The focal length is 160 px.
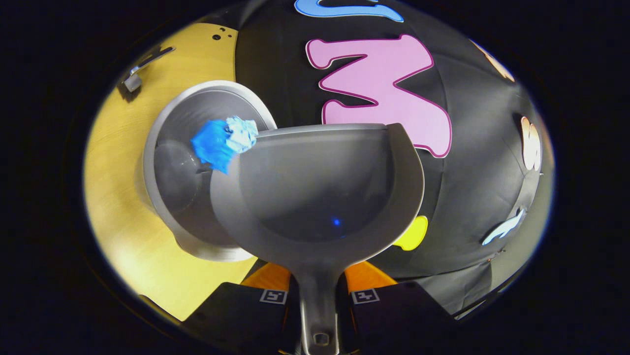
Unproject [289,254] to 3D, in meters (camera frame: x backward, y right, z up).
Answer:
(-0.120, -0.023, -0.070)

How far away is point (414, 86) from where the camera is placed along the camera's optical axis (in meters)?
0.235

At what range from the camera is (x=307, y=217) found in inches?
5.89

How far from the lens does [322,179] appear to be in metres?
0.152

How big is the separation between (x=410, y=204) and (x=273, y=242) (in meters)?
0.130

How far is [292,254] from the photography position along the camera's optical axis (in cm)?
12.0

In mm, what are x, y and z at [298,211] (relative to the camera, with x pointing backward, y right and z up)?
(-151, -17, -34)

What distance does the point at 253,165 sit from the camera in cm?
15.7

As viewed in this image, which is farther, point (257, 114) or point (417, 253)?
point (417, 253)

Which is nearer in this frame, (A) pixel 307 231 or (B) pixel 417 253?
(A) pixel 307 231

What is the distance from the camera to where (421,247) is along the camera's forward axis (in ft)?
1.378

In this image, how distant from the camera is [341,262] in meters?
0.106

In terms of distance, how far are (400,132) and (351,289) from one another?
0.550 ft

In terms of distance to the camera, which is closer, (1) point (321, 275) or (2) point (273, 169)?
(1) point (321, 275)

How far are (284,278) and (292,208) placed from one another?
0.257 ft

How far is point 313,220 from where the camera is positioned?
0.488ft

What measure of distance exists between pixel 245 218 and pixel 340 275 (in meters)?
0.106

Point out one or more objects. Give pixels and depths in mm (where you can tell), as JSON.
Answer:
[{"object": "garbage bin", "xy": [197, 197]}, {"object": "dustpan", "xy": [319, 192], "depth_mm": 151}]
